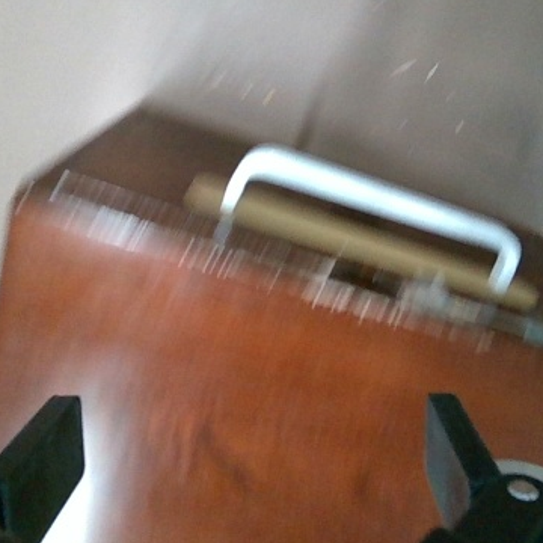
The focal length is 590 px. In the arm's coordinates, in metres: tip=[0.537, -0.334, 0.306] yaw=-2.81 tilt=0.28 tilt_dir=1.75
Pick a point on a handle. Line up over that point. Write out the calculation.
Handle: at (281, 166)
Going straight down, the gripper lands at: (294, 130)
Gap right in the image ≈ -0.002 m
Gap up in the image ≈ 0.016 m (as if seen from straight overhead; perspective puts the point's pixel below the landing spot)
Image right, in the arm's axes = (cos(yaw), sin(yaw)) = (cos(-2.81), sin(-2.81)) = (-0.946, -0.326)
Image up, in the arm's axes = (-sin(yaw), cos(yaw)) = (0.326, -0.946)
Move = gap right × image right + gap up × image up = -0.002 × (-0.946, -0.326) + 0.016 × (0.326, -0.946) = (0.007, -0.014) m
Target = tip + move = (0.537, -0.334) + (0.007, -0.014) = (0.544, -0.348) m
Length of the move = √(0.007² + (-0.014)²) = 0.016 m
Lined up already (within 0.02 m)? 0.016 < 0.02, so yes
